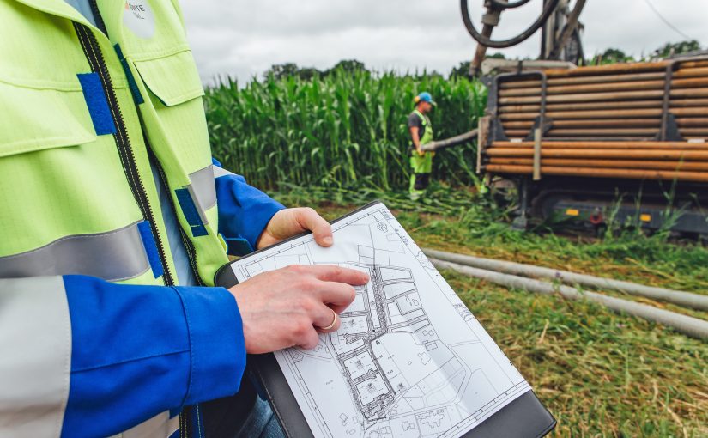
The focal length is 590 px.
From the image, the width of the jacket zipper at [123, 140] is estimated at 1.5 cm.
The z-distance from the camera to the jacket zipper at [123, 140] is 84.7 cm.
